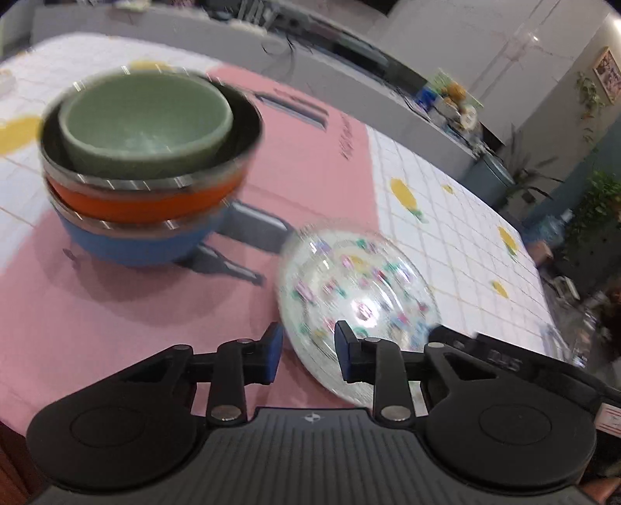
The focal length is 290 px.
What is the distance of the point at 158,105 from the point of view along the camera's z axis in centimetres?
14.6

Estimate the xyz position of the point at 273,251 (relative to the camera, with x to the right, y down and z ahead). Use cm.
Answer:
(-2.9, -0.6, 22.2)

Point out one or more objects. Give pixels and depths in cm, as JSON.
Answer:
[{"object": "green bowl", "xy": [146, 121], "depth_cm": 14.7}, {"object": "pink placemat", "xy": [155, 319], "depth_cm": 15.1}, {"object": "orange bowl", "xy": [155, 198], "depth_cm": 9.8}, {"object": "blue bowl", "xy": [136, 245], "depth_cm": 11.4}]

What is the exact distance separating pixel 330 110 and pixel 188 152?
41.5cm

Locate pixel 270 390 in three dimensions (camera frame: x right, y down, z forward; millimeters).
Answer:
(-24, 77, 158)

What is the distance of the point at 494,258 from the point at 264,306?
0.43 m

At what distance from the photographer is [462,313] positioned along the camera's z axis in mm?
293

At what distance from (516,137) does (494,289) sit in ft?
5.73

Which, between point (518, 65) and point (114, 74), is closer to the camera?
point (114, 74)

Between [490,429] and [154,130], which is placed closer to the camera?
[490,429]

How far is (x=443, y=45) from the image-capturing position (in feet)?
3.77

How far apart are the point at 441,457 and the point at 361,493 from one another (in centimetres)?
1.8

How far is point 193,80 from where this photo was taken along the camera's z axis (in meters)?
0.14

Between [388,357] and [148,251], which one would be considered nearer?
[388,357]

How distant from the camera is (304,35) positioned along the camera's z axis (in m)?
1.22

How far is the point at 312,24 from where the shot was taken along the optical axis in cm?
116.4

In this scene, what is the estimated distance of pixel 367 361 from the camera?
0.319 ft

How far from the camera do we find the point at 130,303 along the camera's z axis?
0.15m
